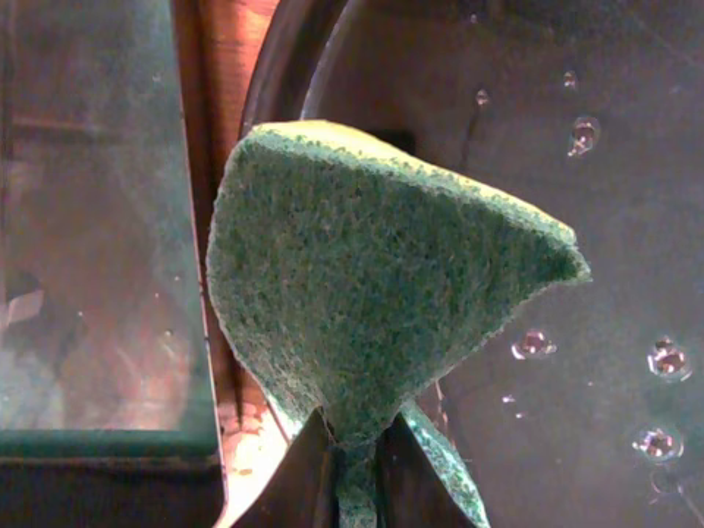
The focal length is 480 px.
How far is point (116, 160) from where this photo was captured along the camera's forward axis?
0.195 metres

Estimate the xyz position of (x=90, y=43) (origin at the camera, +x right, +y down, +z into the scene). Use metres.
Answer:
(-0.102, -0.086, 0.185)

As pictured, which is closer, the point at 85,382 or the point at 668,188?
the point at 668,188

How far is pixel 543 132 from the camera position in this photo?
18.1 cm

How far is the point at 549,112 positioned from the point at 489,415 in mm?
129

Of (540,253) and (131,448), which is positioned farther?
(131,448)

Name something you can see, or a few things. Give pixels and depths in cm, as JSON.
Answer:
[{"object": "green sponge", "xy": [367, 279], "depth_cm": 8.1}]

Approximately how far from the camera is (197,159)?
18.7cm

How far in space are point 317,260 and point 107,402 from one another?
0.185 m

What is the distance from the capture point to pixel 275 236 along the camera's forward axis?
0.088 meters

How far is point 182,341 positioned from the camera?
0.211 meters

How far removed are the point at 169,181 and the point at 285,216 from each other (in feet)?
0.424

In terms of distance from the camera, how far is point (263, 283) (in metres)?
0.092

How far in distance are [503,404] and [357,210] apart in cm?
16.0

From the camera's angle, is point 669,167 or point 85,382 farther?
point 85,382

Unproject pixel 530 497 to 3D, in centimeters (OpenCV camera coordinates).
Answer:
(8.2, 10.8, 21.8)

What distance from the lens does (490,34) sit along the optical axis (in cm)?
17.4

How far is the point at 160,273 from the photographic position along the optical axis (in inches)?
8.05
